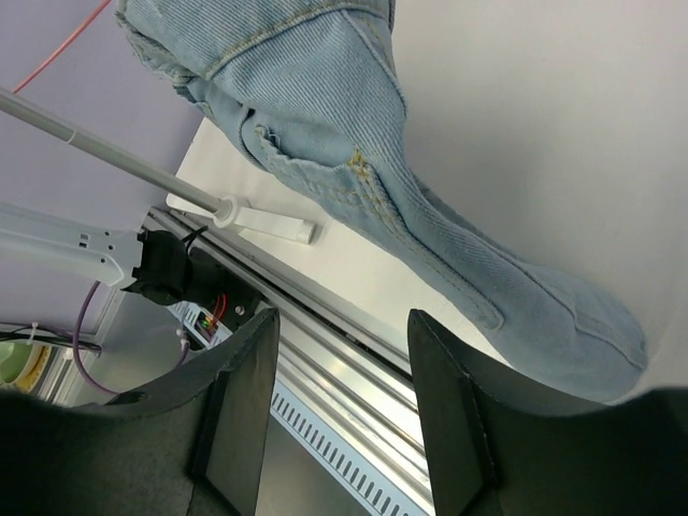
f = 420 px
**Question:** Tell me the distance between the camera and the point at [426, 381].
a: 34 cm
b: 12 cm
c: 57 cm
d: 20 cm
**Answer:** b

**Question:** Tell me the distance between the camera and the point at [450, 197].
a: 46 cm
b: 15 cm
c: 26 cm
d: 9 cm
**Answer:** a

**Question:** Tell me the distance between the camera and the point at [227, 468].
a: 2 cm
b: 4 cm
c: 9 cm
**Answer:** c

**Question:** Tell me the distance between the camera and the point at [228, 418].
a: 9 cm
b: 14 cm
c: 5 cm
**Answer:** a

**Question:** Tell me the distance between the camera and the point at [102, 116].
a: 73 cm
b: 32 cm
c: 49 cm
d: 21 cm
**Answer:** a

